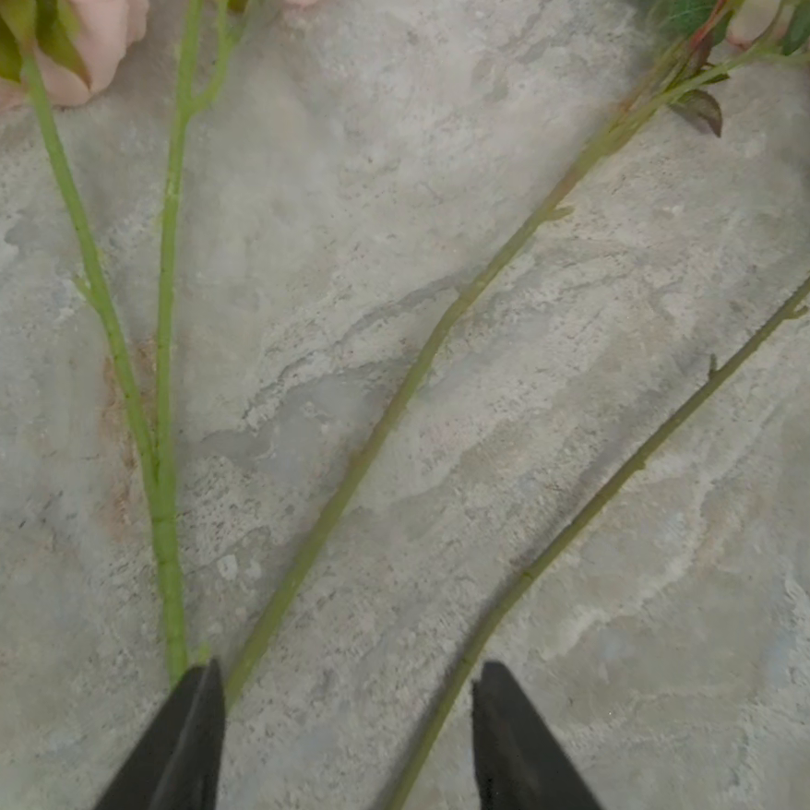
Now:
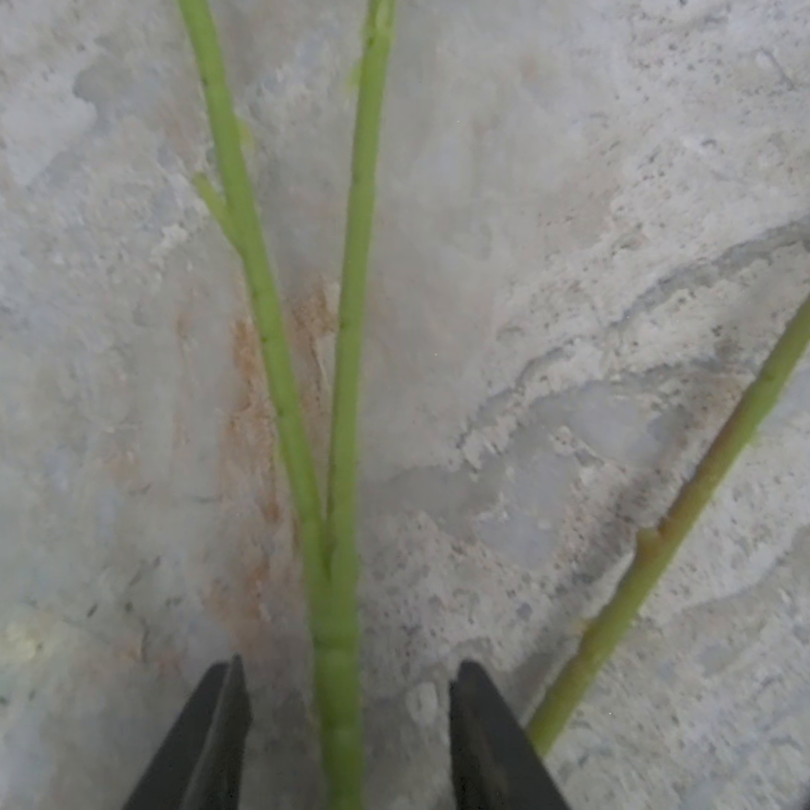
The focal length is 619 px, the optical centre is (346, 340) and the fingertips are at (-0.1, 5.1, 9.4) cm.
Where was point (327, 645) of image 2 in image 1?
[159, 520]
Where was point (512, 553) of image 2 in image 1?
[280, 476]
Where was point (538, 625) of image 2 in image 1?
[298, 516]
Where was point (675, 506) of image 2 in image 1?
[372, 435]
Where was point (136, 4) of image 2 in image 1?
[40, 190]
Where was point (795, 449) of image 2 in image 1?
[458, 405]
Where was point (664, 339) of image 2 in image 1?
[370, 348]
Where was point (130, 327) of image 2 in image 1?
[41, 365]
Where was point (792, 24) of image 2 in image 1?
[439, 167]
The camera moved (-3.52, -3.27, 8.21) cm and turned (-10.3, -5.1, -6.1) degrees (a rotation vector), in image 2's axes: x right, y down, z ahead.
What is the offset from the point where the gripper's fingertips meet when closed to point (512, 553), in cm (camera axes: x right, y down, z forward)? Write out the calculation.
In image 1: (280, 476)
Lens distortion: small
With the camera's turn undone = (280, 476) rotated by (10.3, 5.1, 6.1) degrees = (328, 358)
Disparity in y = 358 − 553 = -195 px
Pixels from centre = 358 − 340 = 18 px
Depth = (focal length × move down − pixels from centre × move ahead) ÷ disparity = (619 × (-3.27) − 18 × 8.21) ÷ (-195) = (-2024.13 − 147.78) ÷ (-195) = -2171.91 ÷ (-195) = 11.1 cm
Right of the camera ≈ 3.0 cm
Down from the camera ≈ 3.6 cm
From the fingertips = (right, down, depth) − fingertips = (3.0, 3.6, 11.1) − (-0.1, 5.1, 9.4) = (3.1, -1.5, 1.7) cm
Between the fingers? no
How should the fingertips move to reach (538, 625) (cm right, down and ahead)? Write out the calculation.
In image 1: (298, 516)
Lens distortion: small
With the camera's turn undone = (298, 516) rotated by (10.3, 5.1, 6.1) degrees = (342, 397)
Disparity in y = 397 − 625 = -228 px
Pixels from centre = 397 − 340 = 57 px
Depth = (focal length × move down − pixels from centre × move ahead) ÷ disparity = (619 × (-3.27) − 57 × 8.21) ÷ (-228) = (-2024.13 − 467.97) ÷ (-228) = -2492.1 ÷ (-228) = 10.9 cm
Right of the camera ≈ 3.4 cm
Down from the camera ≈ 4.7 cm
From the fingertips = (right, down, depth) − fingertips = (3.4, 4.7, 10.9) − (-0.1, 5.1, 9.4) = (3.5, -0.4, 1.5) cm
Between the fingers? maybe
